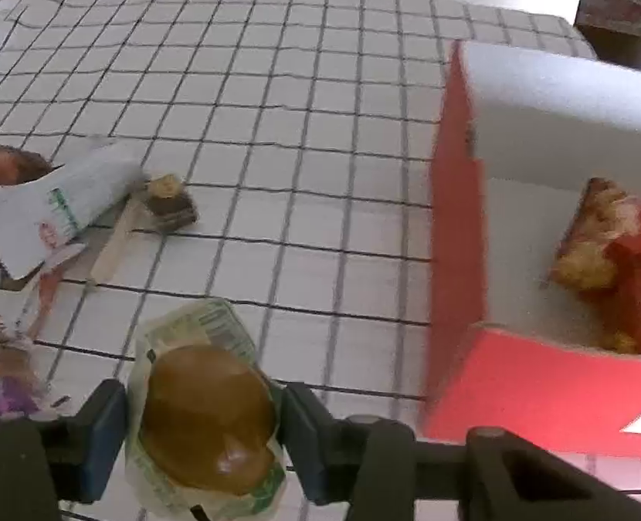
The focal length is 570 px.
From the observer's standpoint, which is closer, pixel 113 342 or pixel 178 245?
pixel 113 342

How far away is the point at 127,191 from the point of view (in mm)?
360

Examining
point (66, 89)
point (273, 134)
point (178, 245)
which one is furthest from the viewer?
point (66, 89)

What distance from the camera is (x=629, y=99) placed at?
1.101 ft

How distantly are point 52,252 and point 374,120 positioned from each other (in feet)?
0.863

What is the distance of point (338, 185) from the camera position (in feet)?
1.300

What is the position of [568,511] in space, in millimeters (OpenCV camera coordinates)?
(34, 32, 67)

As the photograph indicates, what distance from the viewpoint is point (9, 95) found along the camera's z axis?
46.5 centimetres

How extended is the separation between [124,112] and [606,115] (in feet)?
1.216

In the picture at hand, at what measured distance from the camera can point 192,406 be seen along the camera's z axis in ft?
0.403

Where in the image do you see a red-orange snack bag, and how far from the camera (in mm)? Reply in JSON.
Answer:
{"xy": [620, 259], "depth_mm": 285}

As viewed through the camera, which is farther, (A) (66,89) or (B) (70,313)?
(A) (66,89)

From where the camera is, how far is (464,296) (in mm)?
240

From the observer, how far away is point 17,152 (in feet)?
1.129

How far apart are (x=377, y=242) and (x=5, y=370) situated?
0.237m

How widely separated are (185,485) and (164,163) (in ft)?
1.056

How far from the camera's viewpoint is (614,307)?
0.966 ft

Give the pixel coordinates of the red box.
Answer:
[458,228]

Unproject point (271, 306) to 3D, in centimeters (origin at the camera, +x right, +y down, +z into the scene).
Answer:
(-2.8, 2.7, 33.2)

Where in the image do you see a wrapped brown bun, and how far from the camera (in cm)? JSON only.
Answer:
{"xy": [207, 417], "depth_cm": 12.2}
